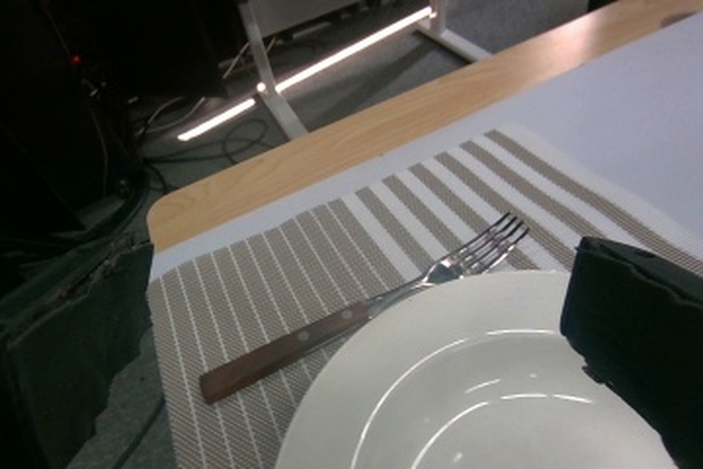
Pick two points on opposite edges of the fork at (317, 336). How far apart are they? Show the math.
True size ≈ 21.2 cm
Endpoints: (203, 397), (524, 227)
Apparent size = √((524 - 203)² + (397 - 227)²) = 363 px
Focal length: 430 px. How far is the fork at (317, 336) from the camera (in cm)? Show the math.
Depth = focal length · true size / apparent size = 430 · 21.2 / 363 = 25.1 cm
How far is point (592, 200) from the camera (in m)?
0.264
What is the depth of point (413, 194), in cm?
30.0
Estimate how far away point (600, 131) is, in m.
0.305
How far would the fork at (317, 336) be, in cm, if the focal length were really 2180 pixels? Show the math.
Depth = focal length · true size / apparent size = 2180 · 21.2 / 363 = 127.3 cm
